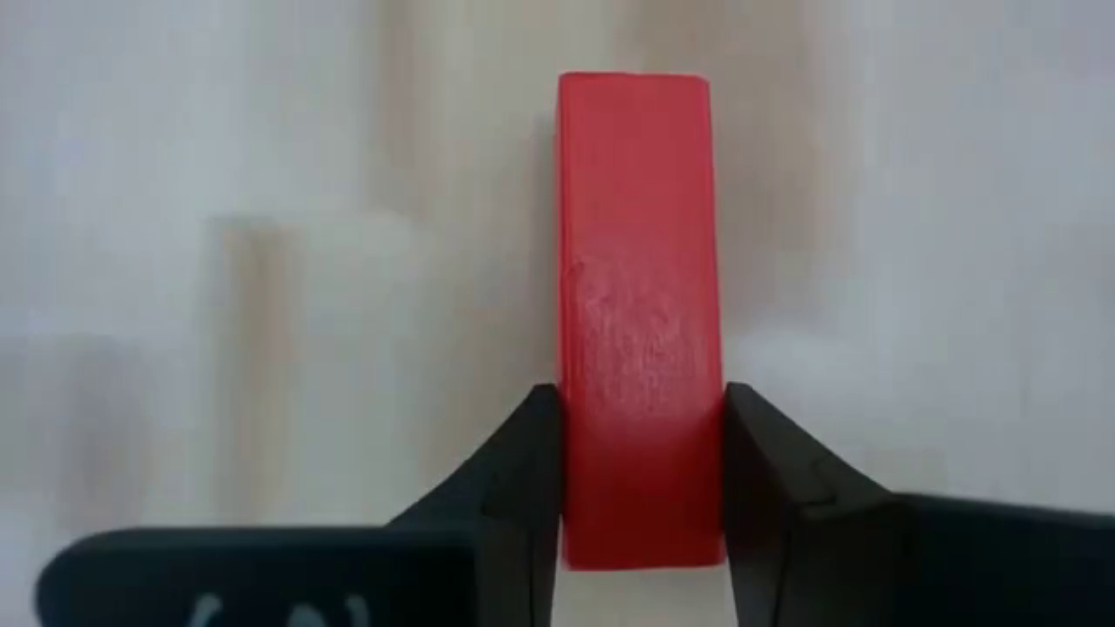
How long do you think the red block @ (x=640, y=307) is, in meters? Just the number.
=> 0.086
